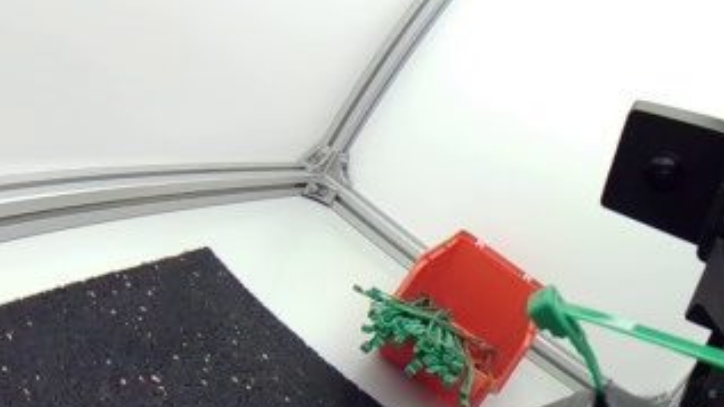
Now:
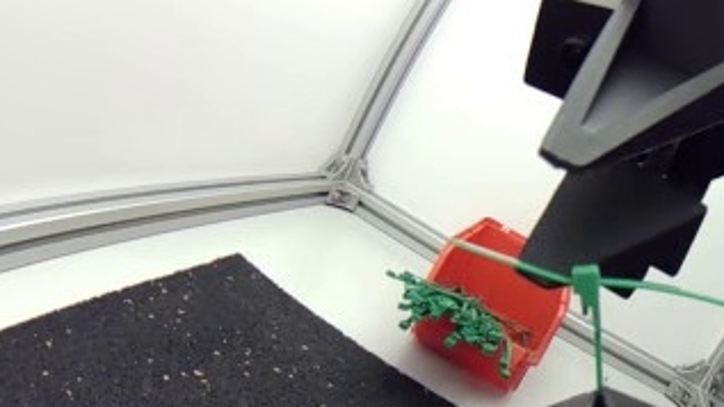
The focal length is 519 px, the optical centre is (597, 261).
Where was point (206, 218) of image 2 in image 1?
[176, 204]
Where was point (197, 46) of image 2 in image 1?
[185, 29]
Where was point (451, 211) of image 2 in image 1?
[428, 217]
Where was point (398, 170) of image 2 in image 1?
[379, 168]
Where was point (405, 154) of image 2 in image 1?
[388, 153]
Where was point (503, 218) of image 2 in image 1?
[478, 232]
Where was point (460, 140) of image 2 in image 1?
[444, 146]
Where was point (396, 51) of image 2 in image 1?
[389, 47]
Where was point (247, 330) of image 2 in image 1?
[208, 334]
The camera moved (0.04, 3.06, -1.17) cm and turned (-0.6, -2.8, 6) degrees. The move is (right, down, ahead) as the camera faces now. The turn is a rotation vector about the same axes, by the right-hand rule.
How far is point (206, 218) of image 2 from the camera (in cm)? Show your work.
In image 1: (176, 204)
Lens distortion: too large to triangulate
Depth by eye ≈ 47.3 cm
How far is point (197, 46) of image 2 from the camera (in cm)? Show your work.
In image 1: (185, 29)
Lens distortion: too large to triangulate
Depth by eye ≈ 37.1 cm
